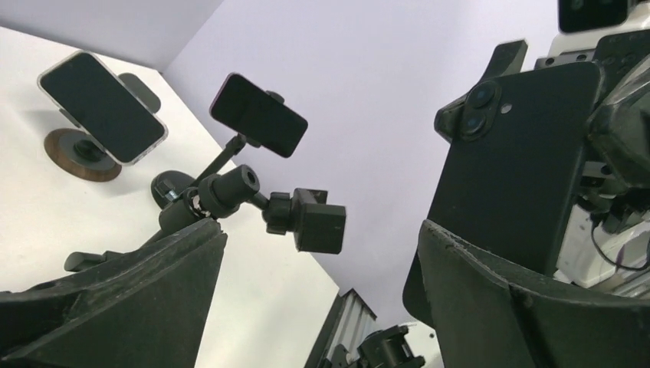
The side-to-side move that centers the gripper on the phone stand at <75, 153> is 33 cm to the left.
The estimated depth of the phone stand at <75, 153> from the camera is 43 cm.
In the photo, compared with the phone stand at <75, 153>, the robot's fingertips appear lower.
